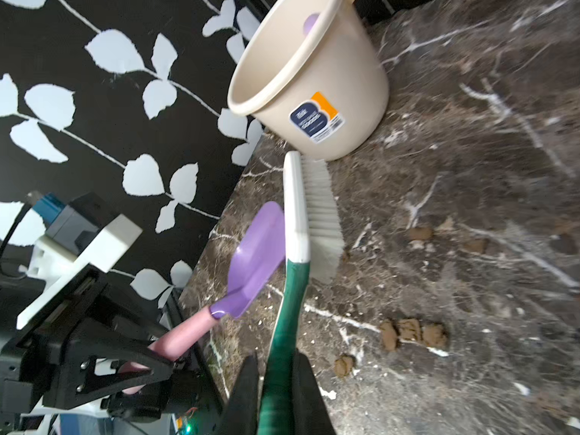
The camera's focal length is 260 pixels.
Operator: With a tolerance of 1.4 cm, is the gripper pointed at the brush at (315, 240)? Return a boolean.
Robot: False
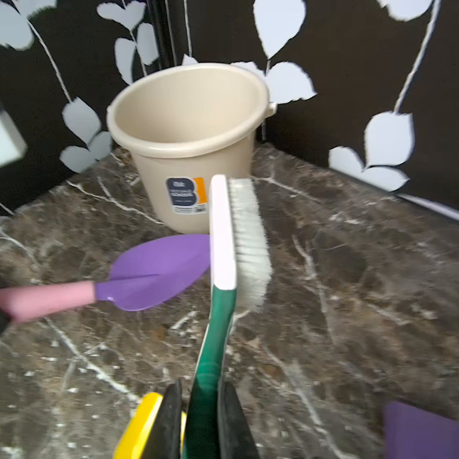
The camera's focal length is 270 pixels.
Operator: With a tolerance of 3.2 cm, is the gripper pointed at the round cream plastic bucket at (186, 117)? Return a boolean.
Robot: False
